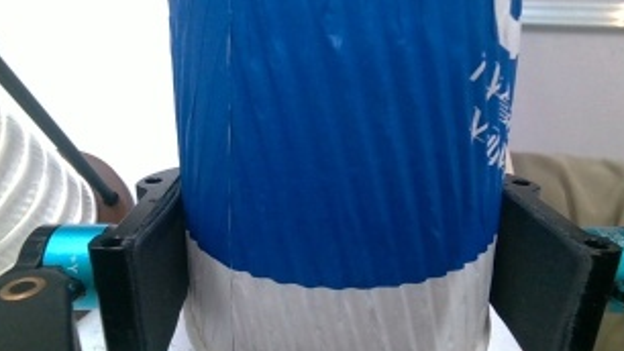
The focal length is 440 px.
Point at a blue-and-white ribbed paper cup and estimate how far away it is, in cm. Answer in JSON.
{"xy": [343, 45], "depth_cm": 6.0}
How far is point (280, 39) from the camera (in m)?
0.061
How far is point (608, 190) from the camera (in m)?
0.301
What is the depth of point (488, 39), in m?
0.064
